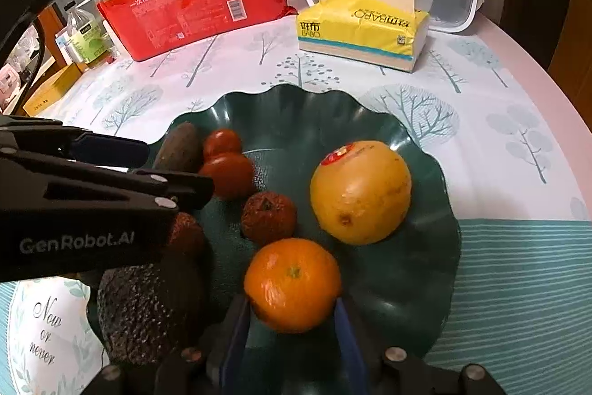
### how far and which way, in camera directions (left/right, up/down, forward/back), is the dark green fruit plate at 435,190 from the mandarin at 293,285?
8.0 cm to the right; 4.3 cm up; 3.5 cm forward

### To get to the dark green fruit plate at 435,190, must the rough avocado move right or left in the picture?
right

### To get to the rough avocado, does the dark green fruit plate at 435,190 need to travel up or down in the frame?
down

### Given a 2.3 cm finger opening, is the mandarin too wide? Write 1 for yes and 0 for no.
1

